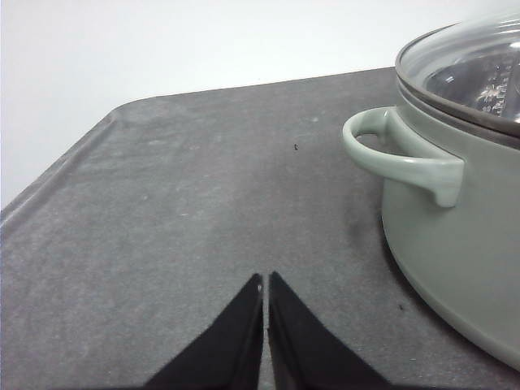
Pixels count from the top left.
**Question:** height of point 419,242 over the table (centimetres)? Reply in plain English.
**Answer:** Relative to the table, the height of point 419,242 is 6.5 cm.

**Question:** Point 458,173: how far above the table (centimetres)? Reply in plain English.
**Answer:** Measured up from the table, point 458,173 is at 12.1 cm.

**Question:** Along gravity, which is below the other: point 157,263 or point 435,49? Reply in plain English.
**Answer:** The one that's lower is point 157,263.

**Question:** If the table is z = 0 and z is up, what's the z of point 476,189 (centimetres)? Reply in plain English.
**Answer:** Measured up from the table, point 476,189 is at 11.6 cm.

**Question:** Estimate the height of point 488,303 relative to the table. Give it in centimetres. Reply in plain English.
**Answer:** Point 488,303 is 6.0 cm above the table.

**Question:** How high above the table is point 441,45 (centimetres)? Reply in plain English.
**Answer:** Relative to the table, the height of point 441,45 is 14.2 cm.

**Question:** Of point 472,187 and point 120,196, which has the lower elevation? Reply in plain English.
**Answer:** The one that's lower is point 120,196.

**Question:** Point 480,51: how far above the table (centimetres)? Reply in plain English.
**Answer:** Point 480,51 is 13.0 cm above the table.

